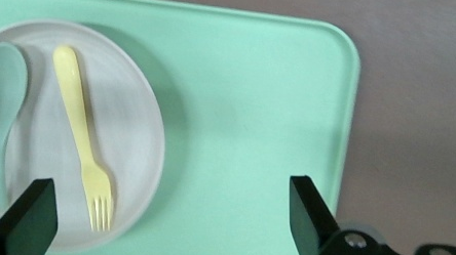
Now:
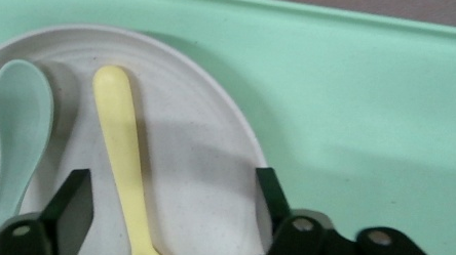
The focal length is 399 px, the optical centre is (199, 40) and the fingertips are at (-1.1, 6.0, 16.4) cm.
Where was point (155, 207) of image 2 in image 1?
[96, 136]
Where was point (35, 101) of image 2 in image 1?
[15, 71]
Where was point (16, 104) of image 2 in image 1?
[3, 73]
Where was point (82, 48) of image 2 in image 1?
[45, 34]
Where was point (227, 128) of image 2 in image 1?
[138, 83]
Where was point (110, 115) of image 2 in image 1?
[64, 78]
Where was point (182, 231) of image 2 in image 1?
[113, 151]
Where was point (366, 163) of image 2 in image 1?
[227, 102]
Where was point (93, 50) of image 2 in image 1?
[52, 36]
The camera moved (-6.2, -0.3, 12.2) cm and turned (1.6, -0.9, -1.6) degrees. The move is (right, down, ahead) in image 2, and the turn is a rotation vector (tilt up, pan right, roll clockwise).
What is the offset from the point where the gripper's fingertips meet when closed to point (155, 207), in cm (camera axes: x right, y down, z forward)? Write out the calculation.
Match in image 1: (96, 136)
Lens distortion: small
Corrected for the turn = (96, 136) rotated by (-1.6, 0.9, 1.6) degrees = (99, 145)
Shift in y = 145 - 207 = -62 px
Pixels from centre = 145 - 40 = 105 px
Depth = (focal length * move down - pixels from centre * move ahead) / shift = (399 * (-0.3) - 105 * 12.2) / (-62) = (-119.7 - 1281) / (-62) = -1400.7 / (-62) = 22.6 cm
Right of the camera = (x - centre x) * depth / focal length = (155 - 199) * 22.6 / 399 = -2.5 cm
Down from the camera = (y - centre y) * depth / focal length = (207 - 40) * 22.6 / 399 = 9.5 cm
From the fingertips = (right, down, depth) - fingertips = (-2.5, 9.5, 22.6) - (-1.1, 6.0, 16.4) = (-1.4, 3.5, 6.2) cm
Is that point where the fingertips would close? no
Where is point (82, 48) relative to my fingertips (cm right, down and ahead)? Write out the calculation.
Match in image 1: (45, 34)
Lens distortion: small
Corrected for the turn = (45, 34) rotated by (-1.6, 0.9, 1.6) degrees = (52, 41)
Shift in x = 52 - 82 = -30 px
Pixels from centre = 52 - 199 = -147 px
Depth = (focal length * move right - pixels from centre * move ahead) / shift = (399 * (-6.2) - (-147) * 12.2) / (-30) = (-2473.8 - (-1793.4)) / (-30) = -680.4 / (-30) = 22.7 cm
Right of the camera = (x - centre x) * depth / focal length = (82 - 199) * 22.7 / 399 = -6.7 cm
Down from the camera = (y - centre y) * depth / focal length = (48 - 40) * 22.7 / 399 = 0.5 cm
From the fingertips = (right, down, depth) - fingertips = (-6.7, 0.5, 22.7) - (-1.1, 6.0, 16.4) = (-5.6, -5.5, 6.3) cm
Is that point where the fingertips would close? no
